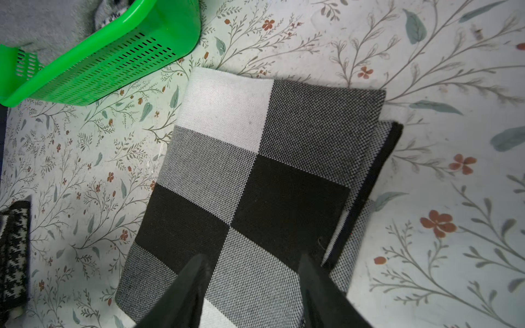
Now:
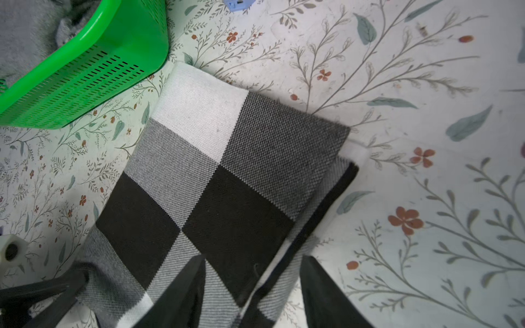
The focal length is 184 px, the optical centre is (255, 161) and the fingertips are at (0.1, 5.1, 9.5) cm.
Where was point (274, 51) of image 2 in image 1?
[313, 43]
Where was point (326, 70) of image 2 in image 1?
[368, 67]
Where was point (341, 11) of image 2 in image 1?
[390, 5]
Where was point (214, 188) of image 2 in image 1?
[257, 177]
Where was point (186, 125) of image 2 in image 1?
[215, 124]
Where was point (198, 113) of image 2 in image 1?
[225, 110]
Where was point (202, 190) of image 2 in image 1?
[244, 183]
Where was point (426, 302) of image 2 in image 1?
[451, 300]
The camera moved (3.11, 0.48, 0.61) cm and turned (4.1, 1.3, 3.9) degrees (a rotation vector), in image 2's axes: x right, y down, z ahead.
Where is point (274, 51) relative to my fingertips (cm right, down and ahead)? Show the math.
Match in image 1: (313, 43)
Lens distortion: small
Corrected for the turn = (313, 43) rotated by (-4.1, -1.3, -3.9) degrees = (299, 58)
Shift in x = 299 - 274 = 25 px
Pixels from centre = 299 - 255 = 44 px
Depth = (focal length × move right - pixels from centre × move ahead) / shift = (184 × 3.11 - 44 × 0.61) / 25 = (572.24 - 26.84) / 25 = 545.4 / 25 = 21.8 cm
Right of the camera ≈ 2.2 cm
Down from the camera ≈ -12.2 cm
Offset = (right, down, depth) - fingertips = (2.2, -12.2, 21.8) - (0.1, 5.1, 9.5) = (2.1, -17.3, 12.3) cm
Between the fingers? no
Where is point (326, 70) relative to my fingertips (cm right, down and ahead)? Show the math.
Match in image 1: (368, 67)
Lens distortion: small
Corrected for the turn = (368, 67) rotated by (-4.1, -1.3, -3.9) degrees = (353, 77)
Shift in x = 353 - 326 = 27 px
Pixels from centre = 353 - 255 = 98 px
Depth = (focal length × move right - pixels from centre × move ahead) / shift = (184 × 3.11 - 98 × 0.61) / 27 = (572.24 - 59.78) / 27 = 512.46 / 27 = 19.0 cm
Right of the camera ≈ 7.3 cm
Down from the camera ≈ -8.8 cm
Offset = (right, down, depth) - fingertips = (7.3, -8.8, 19.0) - (0.1, 5.1, 9.5) = (7.2, -13.9, 9.5) cm
Between the fingers? no
